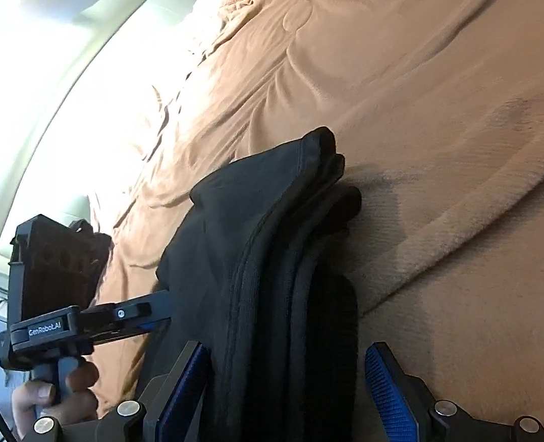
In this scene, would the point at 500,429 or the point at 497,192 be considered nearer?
the point at 500,429

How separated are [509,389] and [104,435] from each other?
0.410ft

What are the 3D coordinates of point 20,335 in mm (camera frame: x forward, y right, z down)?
(155, -172, 68)

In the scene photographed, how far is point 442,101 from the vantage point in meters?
0.140

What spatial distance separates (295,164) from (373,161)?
0.052 m

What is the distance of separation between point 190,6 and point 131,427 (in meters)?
1.636

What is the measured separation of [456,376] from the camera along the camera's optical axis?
9.0 centimetres

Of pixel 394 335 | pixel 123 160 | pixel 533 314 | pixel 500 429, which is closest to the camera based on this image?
pixel 500 429

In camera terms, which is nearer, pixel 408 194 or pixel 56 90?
pixel 408 194

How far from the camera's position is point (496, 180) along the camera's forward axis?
0.337 feet

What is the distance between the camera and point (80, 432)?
0.199 feet

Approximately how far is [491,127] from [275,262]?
112 millimetres

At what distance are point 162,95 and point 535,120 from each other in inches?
37.27

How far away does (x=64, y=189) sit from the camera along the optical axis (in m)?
0.952

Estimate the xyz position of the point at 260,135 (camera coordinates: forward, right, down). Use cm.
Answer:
(27.9, -1.0, -7.7)

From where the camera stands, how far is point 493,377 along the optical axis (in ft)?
0.263

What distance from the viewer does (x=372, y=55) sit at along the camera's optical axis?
0.666 ft

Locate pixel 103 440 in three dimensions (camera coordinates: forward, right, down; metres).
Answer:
(0.055, -0.042, 0.051)

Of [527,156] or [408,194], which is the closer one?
[527,156]

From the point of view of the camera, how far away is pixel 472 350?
0.090 metres

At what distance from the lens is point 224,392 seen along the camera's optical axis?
94 millimetres

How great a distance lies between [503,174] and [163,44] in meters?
1.418

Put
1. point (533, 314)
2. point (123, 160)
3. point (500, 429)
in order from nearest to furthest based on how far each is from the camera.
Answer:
1. point (500, 429)
2. point (533, 314)
3. point (123, 160)
